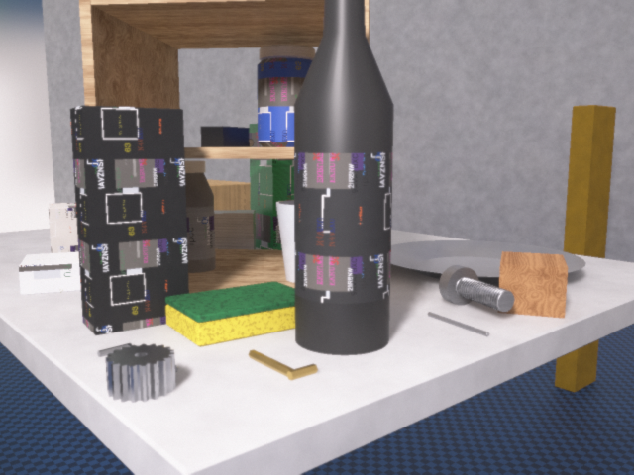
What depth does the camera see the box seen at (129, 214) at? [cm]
about 49.1cm

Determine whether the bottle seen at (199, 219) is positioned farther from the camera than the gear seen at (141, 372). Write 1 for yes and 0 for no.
1

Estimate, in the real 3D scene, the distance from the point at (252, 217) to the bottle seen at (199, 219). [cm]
about 18.7cm

